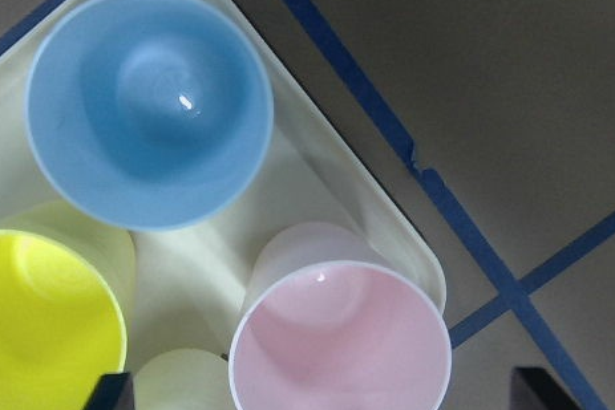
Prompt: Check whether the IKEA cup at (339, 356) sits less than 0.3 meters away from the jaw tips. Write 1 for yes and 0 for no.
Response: 1

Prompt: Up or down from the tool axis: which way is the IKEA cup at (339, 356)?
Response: down

